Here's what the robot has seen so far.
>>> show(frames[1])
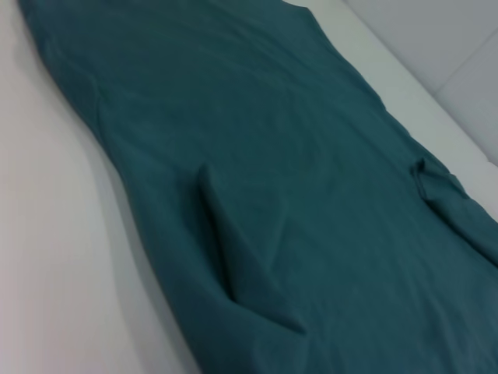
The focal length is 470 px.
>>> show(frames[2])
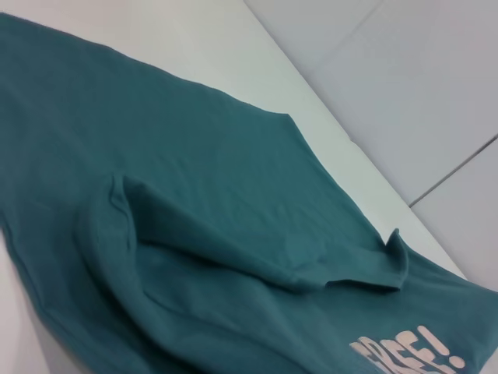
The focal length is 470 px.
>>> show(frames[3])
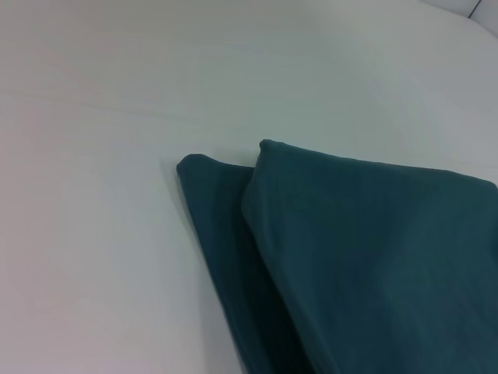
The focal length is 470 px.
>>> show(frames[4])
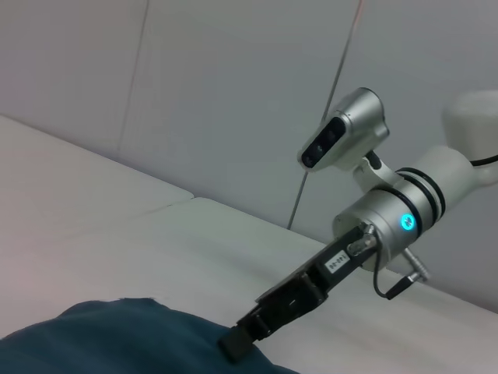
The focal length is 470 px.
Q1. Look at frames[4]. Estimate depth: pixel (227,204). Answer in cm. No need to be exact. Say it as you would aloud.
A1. Ninety centimetres

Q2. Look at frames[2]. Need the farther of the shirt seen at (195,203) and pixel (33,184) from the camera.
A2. The shirt seen at (195,203)

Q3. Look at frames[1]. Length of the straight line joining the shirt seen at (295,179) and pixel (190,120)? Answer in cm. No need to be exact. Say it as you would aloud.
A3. Ten centimetres

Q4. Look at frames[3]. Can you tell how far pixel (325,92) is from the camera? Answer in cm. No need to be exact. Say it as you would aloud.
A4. Fifty centimetres

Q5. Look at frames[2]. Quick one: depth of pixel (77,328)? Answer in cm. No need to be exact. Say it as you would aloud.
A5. Twenty-four centimetres

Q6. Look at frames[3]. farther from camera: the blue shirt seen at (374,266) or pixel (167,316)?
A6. The blue shirt seen at (374,266)

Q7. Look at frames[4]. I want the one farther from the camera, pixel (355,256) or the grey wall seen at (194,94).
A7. The grey wall seen at (194,94)

